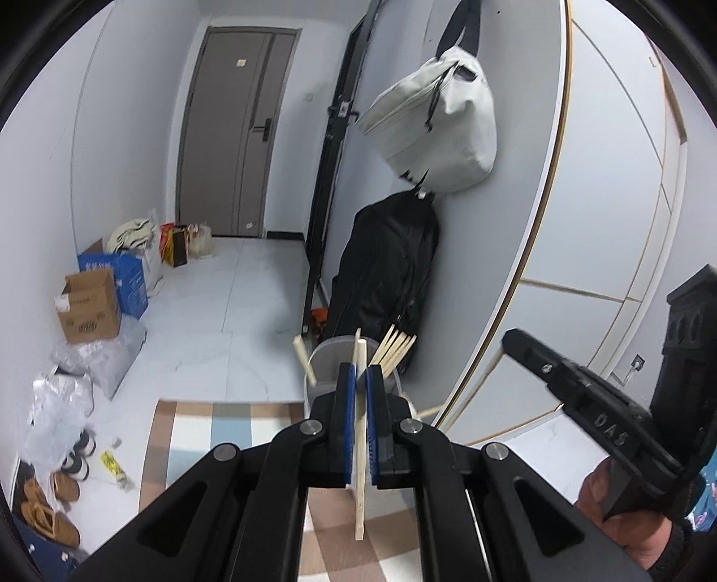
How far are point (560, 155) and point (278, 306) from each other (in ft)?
4.594

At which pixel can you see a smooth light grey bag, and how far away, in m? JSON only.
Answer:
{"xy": [439, 130], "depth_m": 0.351}

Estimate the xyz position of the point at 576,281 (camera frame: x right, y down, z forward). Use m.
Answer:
(0.487, -0.055, 0.473)

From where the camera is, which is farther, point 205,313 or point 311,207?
point 311,207

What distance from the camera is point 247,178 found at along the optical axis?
207.2 cm

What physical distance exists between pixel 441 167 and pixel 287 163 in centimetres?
210.7

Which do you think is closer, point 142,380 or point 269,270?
point 142,380

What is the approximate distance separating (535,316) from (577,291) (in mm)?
173

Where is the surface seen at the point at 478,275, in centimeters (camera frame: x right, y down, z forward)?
(21.1, -5.4, 44.7)

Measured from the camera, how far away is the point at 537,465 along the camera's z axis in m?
0.808

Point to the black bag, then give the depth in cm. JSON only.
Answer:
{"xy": [386, 277], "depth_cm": 49.9}

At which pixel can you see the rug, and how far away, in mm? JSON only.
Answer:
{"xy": [193, 430], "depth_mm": 328}

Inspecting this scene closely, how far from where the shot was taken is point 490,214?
411mm

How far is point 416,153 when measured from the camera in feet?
1.284

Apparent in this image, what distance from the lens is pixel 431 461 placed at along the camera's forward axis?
6.1 centimetres

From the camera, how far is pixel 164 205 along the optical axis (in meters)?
1.839

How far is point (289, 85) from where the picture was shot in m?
1.716

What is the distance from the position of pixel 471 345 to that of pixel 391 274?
194mm

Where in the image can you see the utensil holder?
[332,358]

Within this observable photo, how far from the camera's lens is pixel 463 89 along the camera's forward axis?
29.8cm

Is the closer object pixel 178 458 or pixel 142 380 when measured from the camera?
pixel 178 458
